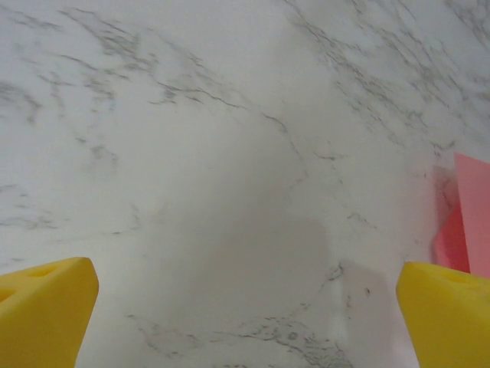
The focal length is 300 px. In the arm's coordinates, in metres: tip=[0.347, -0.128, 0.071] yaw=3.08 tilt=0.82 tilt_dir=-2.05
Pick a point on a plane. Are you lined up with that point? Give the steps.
Plane: pixel (471, 208)
Spot straight below the gripper: (199, 265)
Offset right in the image ≈ 0.170 m
Offset up in the image ≈ 0.036 m
Image right, in the arm's axes = (cos(yaw), sin(yaw)) = (cos(3.08), sin(3.08)) = (-0.998, 0.062)
Image up, in the arm's axes = (-sin(yaw), cos(yaw)) = (-0.062, -0.998)
Move = offset right × image right + offset up × image up = 0.170 × (-0.998, 0.062) + 0.036 × (-0.062, -0.998) = (-0.172, -0.025) m
Target = tip + move = (0.347, -0.128) + (-0.172, -0.025) = (0.175, -0.153) m
Length of the move = √((-0.172)² + (-0.025)²) = 0.174 m
Lined up (within 0.02 m)? 0.174 ≥ 0.02, so no
